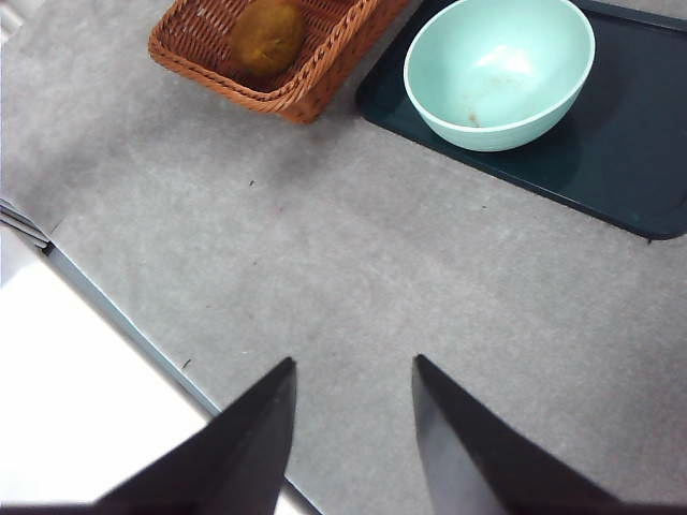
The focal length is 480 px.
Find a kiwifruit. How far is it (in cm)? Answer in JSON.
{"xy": [269, 35], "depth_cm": 41.1}
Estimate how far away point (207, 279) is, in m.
0.395
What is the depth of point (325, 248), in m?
0.372
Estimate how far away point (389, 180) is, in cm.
37.9
